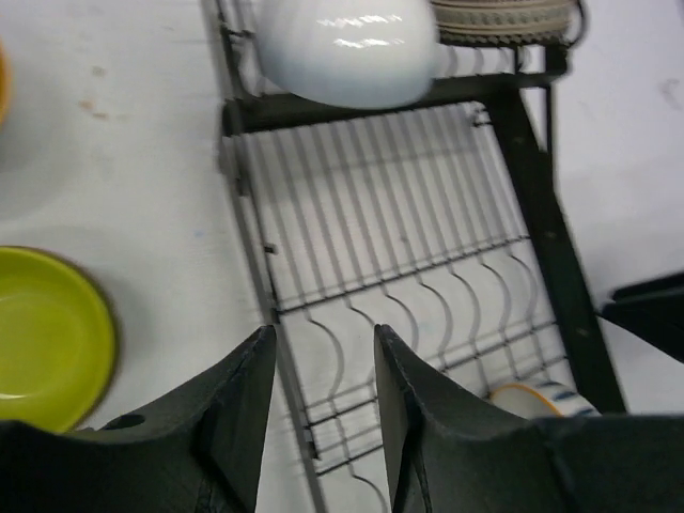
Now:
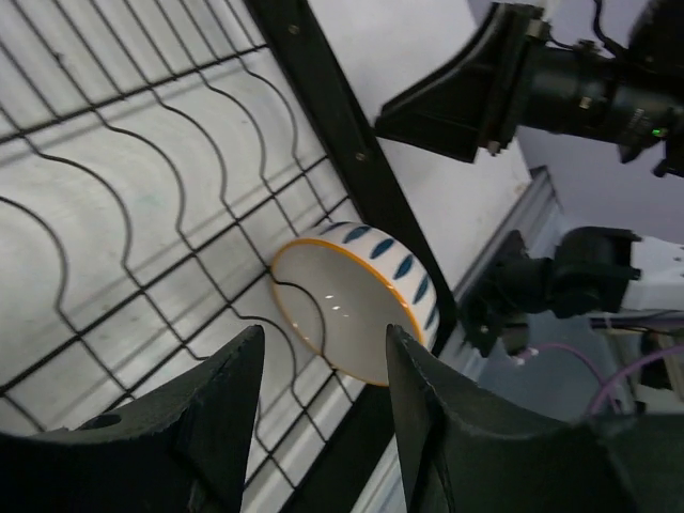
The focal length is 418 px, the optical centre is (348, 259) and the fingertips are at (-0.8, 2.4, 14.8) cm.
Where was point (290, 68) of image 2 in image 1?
[542, 255]
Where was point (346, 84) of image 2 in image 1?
[579, 272]
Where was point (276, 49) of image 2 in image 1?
[535, 240]
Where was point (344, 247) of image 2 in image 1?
[553, 404]
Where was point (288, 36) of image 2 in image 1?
[546, 238]
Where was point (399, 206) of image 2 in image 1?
[608, 380]
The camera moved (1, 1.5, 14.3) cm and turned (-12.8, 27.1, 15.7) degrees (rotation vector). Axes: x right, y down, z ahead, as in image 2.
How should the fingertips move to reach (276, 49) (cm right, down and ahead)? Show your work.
Same point in image 1: (535, 240)
Lens distortion: small
Corrected for the turn = (535, 240) rotated by (12.8, -27.1, -15.7) degrees = (307, 127)
Parallax in y = 127 - 49 = 78 px
Pixels from centre = 127 - 259 = -132 px
Depth = (focal length * move down - pixels from centre * move ahead) / parallax = (418 * 1.5 - (-132) * 14.3) / 78 = (627 - (-1887.6)) / 78 = 2514.6 / 78 = 32.2 cm
Right of the camera: about -5.7 cm
Down from the camera: about -16.3 cm
Offset = (right, down, depth) - fingertips = (-5.7, -16.3, 32.2) - (-0.8, 2.4, 14.8) = (-4.9, -18.7, 17.4) cm
Between the fingers? no
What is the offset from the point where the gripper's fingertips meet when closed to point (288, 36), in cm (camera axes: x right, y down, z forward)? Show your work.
Same point in image 1: (546, 238)
Lens distortion: small
Corrected for the turn = (546, 238) rotated by (12.8, -27.1, -15.7) degrees = (316, 123)
Parallax in y = 123 - 36 = 87 px
Pixels from centre = 123 - 259 = -136 px
Depth = (focal length * move down - pixels from centre * move ahead) / parallax = (418 * 1.5 - (-136) * 14.3) / 87 = (627 - (-1944.8)) / 87 = 2571.8 / 87 = 29.6 cm
Right of the camera: about -4.3 cm
Down from the camera: about -16.0 cm
Offset = (right, down, depth) - fingertips = (-4.3, -16.0, 29.6) - (-0.8, 2.4, 14.8) = (-3.5, -18.4, 14.8) cm
Between the fingers? no
